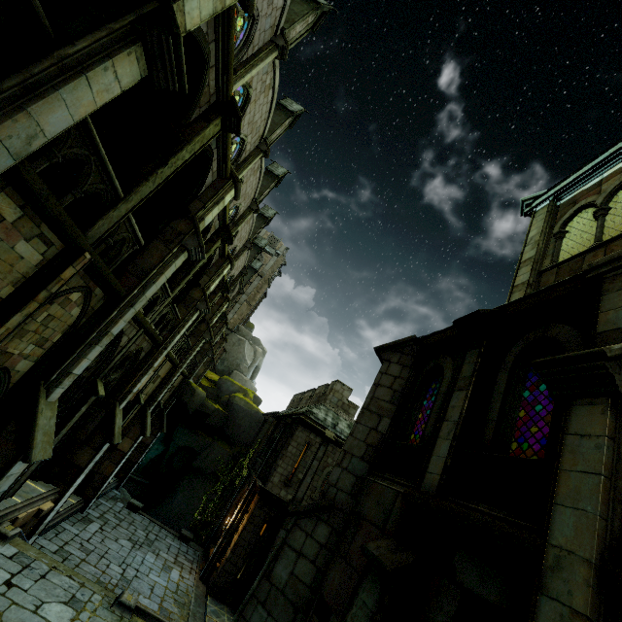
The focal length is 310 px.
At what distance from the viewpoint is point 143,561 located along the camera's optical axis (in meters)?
15.5

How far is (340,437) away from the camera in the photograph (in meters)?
19.3

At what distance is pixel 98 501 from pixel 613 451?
24.4 meters

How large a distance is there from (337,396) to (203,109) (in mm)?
18090

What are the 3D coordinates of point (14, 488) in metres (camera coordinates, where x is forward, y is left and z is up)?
(9.41, 8.98, -5.36)

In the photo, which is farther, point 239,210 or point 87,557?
point 239,210

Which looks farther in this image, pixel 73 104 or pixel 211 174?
pixel 211 174

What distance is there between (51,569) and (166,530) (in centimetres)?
1433

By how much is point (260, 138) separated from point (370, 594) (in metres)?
21.4

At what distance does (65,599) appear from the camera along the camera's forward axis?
25.1ft

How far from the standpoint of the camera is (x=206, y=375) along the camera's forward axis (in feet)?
114

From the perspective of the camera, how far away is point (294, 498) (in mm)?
17484

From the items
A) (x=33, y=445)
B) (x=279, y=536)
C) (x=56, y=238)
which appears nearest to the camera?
(x=56, y=238)

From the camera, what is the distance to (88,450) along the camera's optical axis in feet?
40.4

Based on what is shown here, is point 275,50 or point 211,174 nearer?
point 211,174

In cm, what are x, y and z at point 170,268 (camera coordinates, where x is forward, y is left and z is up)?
(969, 437, 132)

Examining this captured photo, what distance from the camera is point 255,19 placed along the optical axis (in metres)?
12.3

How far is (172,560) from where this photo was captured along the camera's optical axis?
17219mm

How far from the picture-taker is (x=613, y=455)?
267 centimetres

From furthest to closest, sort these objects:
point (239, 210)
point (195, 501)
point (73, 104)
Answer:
point (195, 501) > point (239, 210) > point (73, 104)

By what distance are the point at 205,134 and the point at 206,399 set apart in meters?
24.3

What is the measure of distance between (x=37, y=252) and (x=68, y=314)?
2.39 meters

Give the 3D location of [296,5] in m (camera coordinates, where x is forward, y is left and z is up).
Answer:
(14.94, 0.68, 14.68)
